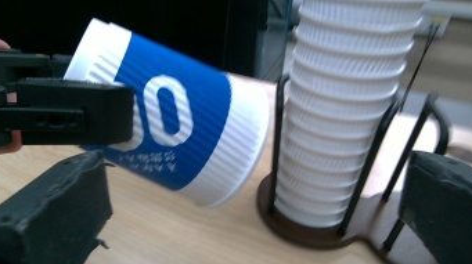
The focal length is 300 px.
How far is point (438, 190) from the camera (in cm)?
7.1
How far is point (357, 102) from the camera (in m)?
0.204
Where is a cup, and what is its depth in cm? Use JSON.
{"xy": [191, 149], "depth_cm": 13.9}
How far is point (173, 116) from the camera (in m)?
0.133
